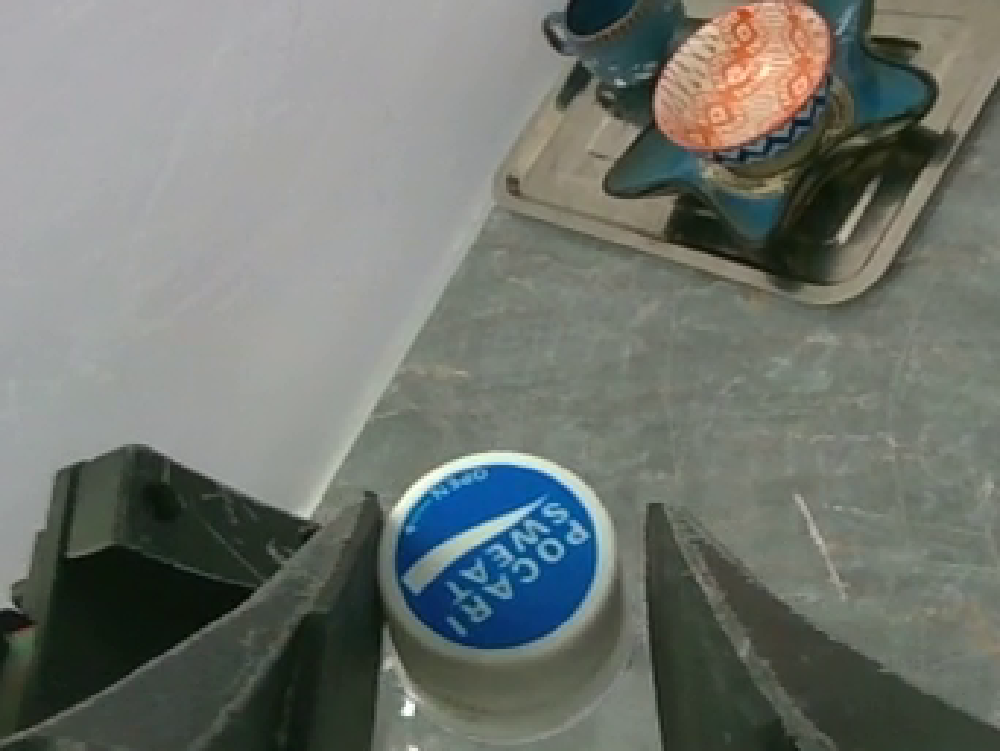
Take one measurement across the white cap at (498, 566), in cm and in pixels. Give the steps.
Physical size ≈ 3.4 cm
Opposite edges: (486, 455), (516, 728)
Size in the image = √((516 - 486)² + (728 - 455)²) = 275 px
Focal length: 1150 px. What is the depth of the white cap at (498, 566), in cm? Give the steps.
Depth = focal length · physical size / size in the image = 1150 · 3.4 / 275 = 14.2 cm
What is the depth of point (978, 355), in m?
0.60
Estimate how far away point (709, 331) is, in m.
0.71
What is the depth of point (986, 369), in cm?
59.4
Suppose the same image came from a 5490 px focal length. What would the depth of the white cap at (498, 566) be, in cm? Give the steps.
Depth = focal length · physical size / size in the image = 5490 · 3.4 / 275 = 67.9 cm
